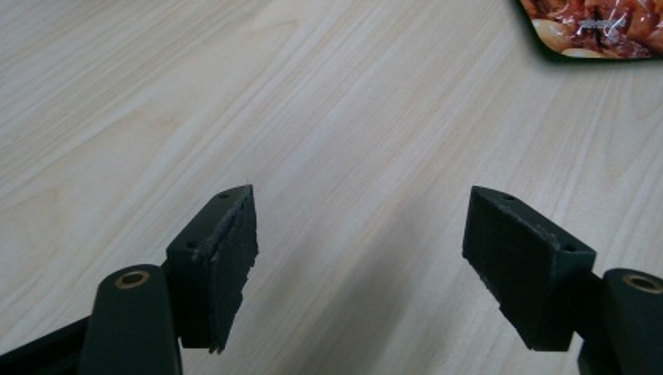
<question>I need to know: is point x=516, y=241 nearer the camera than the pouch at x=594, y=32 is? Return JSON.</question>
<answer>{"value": true}</answer>
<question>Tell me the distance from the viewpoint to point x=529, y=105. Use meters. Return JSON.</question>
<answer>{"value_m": 0.161}</answer>
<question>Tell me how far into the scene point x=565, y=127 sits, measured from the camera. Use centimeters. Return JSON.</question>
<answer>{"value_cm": 15.7}</answer>
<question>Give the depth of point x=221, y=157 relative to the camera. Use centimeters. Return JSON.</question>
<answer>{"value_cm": 14.4}</answer>
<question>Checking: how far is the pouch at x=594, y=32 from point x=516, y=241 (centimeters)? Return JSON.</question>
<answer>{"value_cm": 15.8}</answer>
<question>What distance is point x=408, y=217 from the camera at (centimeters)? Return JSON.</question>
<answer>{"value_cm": 13.6}</answer>
